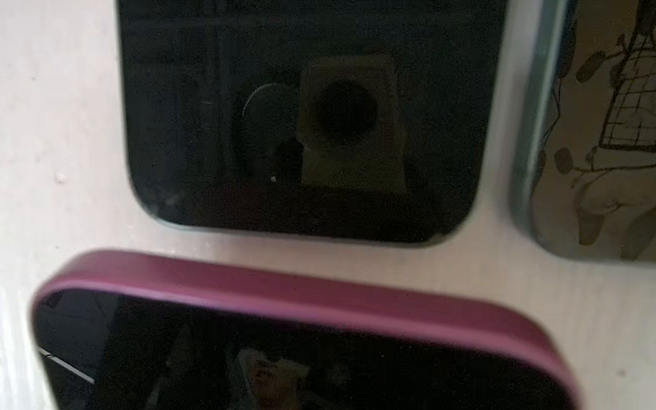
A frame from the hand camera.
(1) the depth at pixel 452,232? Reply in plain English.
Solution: That's 8.1 centimeters.
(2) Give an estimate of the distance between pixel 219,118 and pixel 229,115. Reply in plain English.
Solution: Approximately 0.2 centimeters.
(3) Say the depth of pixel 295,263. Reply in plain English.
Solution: 9.0 centimeters from the camera.
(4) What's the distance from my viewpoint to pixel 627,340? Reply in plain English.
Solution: Its depth is about 9.1 centimeters.
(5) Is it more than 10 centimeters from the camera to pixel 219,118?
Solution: Nope
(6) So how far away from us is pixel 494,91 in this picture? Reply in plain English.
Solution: 7.6 centimeters, roughly.
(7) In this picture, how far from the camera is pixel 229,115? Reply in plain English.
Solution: It's about 7.8 centimeters away.
